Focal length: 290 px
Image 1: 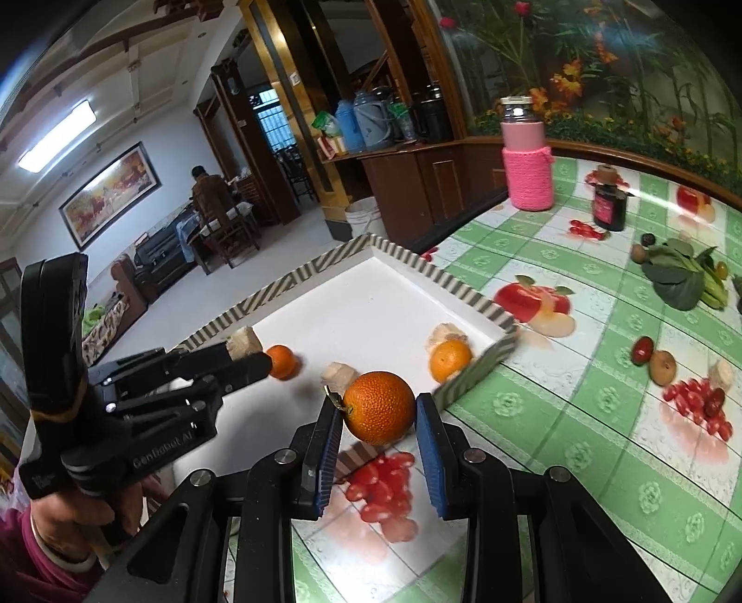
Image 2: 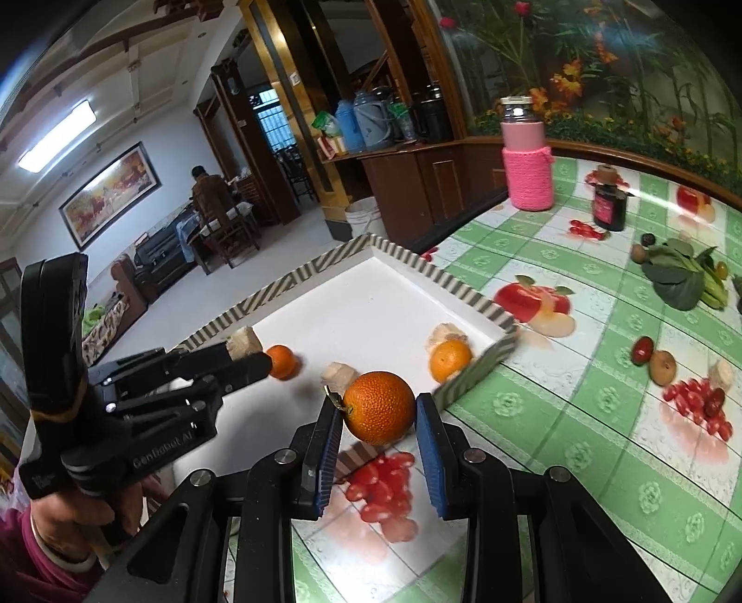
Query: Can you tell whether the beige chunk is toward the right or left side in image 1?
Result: Left
